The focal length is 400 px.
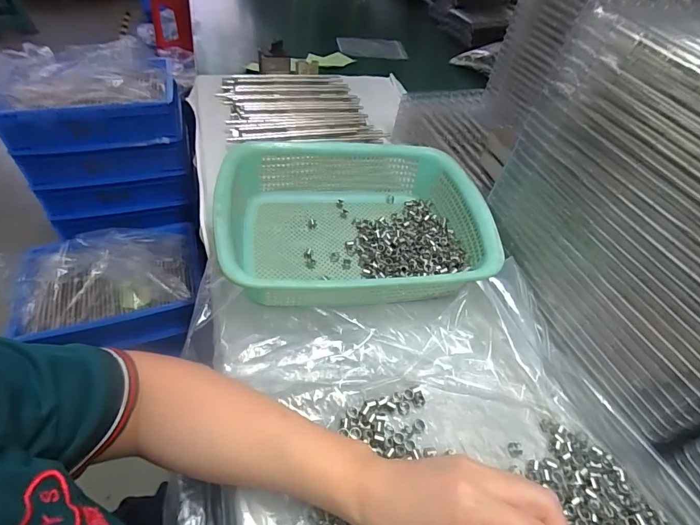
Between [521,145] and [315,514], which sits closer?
[315,514]

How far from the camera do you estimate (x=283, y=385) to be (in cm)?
36.2

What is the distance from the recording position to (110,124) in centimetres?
101.0

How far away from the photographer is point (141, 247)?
101.8 cm

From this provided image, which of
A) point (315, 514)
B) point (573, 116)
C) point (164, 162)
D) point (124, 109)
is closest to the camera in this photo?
point (315, 514)

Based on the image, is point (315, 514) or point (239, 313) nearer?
point (315, 514)

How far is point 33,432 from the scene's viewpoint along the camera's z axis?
0.725ft

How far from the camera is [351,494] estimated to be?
0.252 m

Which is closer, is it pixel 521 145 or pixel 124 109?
pixel 521 145

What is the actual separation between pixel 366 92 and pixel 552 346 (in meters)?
0.685

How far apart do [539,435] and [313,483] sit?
22.2cm

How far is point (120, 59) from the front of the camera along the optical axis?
106.2 centimetres

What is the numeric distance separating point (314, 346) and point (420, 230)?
217 millimetres

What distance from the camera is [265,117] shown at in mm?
674

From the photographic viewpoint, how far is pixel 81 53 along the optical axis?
3.506 feet

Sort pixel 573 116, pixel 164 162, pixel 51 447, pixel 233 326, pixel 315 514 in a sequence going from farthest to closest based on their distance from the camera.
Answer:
1. pixel 164 162
2. pixel 233 326
3. pixel 573 116
4. pixel 315 514
5. pixel 51 447

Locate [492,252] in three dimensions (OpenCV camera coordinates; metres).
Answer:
(0.153, -0.010, 0.423)

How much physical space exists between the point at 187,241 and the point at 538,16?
38.70 inches

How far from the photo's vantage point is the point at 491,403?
378 millimetres

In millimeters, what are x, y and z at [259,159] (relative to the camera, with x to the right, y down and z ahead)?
(-111, -126, 485)

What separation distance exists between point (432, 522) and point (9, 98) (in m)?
1.226

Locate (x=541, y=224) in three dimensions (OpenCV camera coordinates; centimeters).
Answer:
(19.4, -3.8, 40.0)

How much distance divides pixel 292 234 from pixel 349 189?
108 mm
